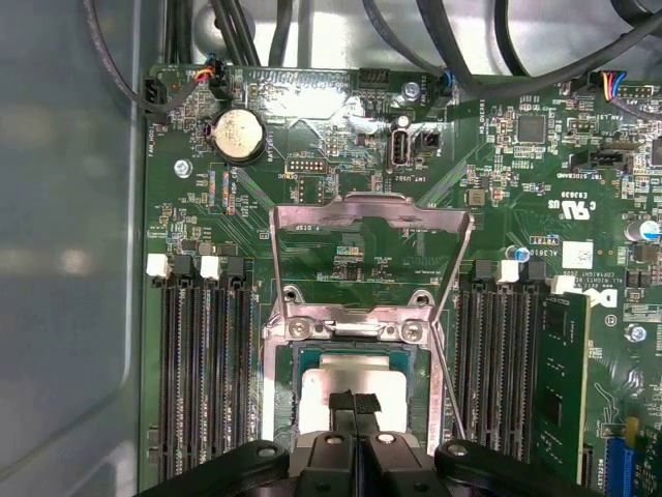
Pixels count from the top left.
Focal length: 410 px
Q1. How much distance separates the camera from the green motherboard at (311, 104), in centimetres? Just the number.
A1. 17.3

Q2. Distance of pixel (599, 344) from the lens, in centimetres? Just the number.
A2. 17.6

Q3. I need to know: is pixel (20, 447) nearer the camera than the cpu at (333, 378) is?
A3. yes

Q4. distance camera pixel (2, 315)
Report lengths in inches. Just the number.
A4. 4.1

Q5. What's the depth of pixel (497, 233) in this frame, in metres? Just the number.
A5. 0.175

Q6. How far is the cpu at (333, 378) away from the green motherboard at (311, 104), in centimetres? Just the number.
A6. 11.4

